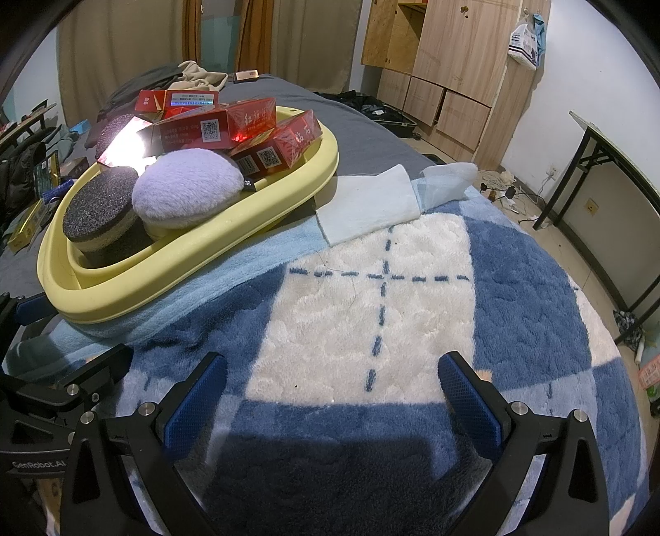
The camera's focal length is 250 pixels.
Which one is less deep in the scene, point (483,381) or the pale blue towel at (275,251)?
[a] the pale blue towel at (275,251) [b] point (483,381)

b

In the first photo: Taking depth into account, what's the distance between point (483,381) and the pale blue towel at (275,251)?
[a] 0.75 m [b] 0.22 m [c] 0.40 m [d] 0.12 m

d

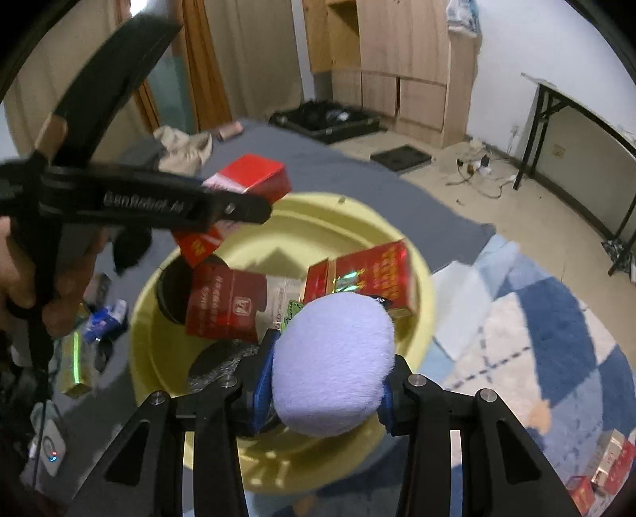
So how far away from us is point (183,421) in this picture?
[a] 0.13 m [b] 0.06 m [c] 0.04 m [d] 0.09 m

b

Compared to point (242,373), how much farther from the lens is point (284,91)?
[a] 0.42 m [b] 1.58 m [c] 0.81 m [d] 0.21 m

b

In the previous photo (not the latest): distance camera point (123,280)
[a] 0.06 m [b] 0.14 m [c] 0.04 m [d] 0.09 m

d

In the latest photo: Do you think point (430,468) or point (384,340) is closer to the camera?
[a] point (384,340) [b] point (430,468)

b

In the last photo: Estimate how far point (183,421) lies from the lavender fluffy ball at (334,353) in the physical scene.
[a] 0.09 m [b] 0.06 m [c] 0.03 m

b

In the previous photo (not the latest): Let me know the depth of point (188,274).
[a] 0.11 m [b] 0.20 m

a

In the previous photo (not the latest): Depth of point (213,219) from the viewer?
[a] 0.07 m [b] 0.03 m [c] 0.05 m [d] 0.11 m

d

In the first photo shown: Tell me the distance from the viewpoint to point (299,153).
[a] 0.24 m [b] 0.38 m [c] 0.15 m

c

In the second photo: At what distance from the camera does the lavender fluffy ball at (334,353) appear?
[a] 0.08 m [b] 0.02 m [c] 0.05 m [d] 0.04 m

a

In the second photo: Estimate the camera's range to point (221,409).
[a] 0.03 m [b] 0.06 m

b

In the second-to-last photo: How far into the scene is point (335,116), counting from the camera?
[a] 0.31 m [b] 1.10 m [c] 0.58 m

a

